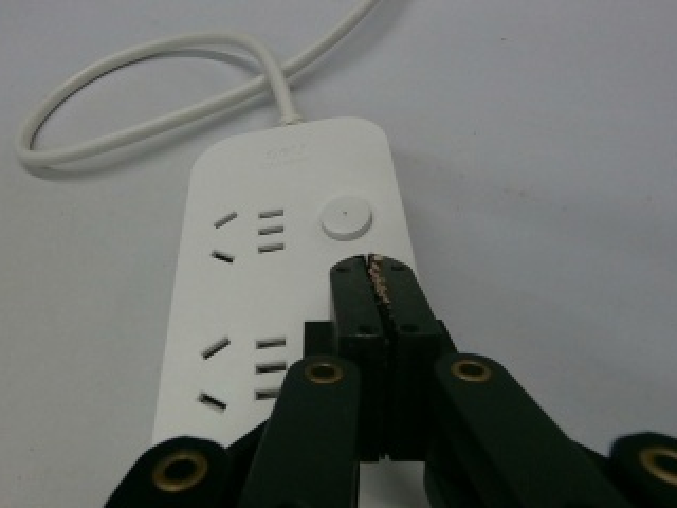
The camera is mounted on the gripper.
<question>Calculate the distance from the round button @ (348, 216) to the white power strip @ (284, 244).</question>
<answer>0.8 inches</answer>
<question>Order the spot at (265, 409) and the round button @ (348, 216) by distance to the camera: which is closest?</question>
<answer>the spot at (265, 409)</answer>
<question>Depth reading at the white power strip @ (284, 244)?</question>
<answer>5.1 inches</answer>
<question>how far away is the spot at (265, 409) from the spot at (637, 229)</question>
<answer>5.2 inches</answer>
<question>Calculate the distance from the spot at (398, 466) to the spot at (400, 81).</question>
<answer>6.7 inches</answer>
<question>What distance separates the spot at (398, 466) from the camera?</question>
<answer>3.7 inches</answer>
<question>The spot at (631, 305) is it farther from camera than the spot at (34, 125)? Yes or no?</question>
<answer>no</answer>
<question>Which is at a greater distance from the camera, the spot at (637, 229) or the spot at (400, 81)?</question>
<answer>the spot at (400, 81)</answer>
